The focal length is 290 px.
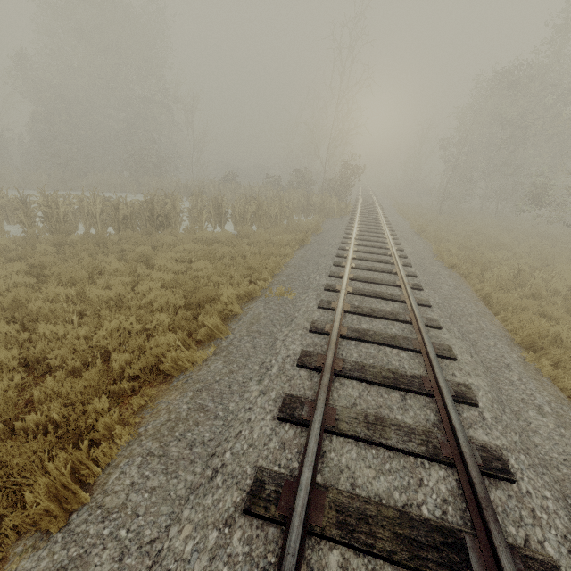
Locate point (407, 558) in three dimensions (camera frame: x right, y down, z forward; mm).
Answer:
(945, 2114, 2215)

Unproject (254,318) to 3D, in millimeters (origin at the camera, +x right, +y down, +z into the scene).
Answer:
(-641, 697, 5945)

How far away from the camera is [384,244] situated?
40.2 ft

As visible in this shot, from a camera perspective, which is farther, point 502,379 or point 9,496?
point 502,379

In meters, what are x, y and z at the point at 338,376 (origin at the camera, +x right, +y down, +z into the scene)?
(0.78, 1.34, 4.18)

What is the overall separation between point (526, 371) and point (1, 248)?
47.1 ft

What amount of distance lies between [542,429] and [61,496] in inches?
218

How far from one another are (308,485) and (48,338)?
17.7 feet

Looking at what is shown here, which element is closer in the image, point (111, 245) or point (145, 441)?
point (145, 441)

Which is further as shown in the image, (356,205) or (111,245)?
(356,205)

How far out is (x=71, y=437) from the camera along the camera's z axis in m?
3.55

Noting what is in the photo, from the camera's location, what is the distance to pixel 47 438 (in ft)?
11.0

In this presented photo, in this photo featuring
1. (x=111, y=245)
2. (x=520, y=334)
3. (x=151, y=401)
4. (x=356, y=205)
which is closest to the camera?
(x=151, y=401)

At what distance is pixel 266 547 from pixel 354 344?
322cm

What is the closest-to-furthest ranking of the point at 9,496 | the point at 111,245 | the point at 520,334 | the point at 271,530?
1. the point at 271,530
2. the point at 9,496
3. the point at 520,334
4. the point at 111,245

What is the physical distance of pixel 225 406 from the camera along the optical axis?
12.3ft

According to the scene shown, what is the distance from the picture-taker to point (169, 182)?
27.6 meters

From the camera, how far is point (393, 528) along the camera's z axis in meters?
2.39

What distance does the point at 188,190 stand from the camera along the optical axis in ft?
82.6

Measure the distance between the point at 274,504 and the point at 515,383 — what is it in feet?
14.1

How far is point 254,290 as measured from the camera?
7.30m

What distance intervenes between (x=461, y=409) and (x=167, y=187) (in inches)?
1170
